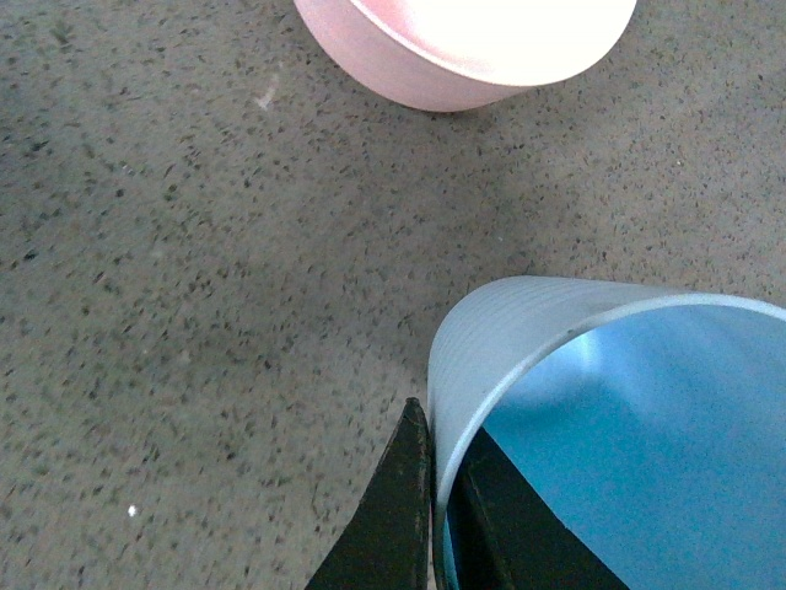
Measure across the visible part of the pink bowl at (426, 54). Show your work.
Actual size: about 8.0 cm
Edge pixels: (330, 55), (603, 55)
Size in pixels = 603 - 330 = 273 px
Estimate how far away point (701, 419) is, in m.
0.12
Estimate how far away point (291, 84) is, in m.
0.15
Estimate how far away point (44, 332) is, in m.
0.12
